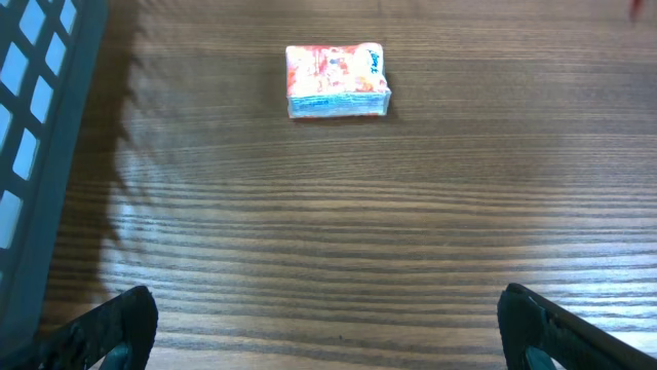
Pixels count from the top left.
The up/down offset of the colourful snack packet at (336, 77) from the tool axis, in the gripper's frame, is 1.4 in up.
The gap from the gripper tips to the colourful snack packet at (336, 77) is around 7.1 in.
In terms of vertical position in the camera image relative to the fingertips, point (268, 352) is further down.
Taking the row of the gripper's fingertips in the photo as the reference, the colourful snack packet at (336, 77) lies above it.
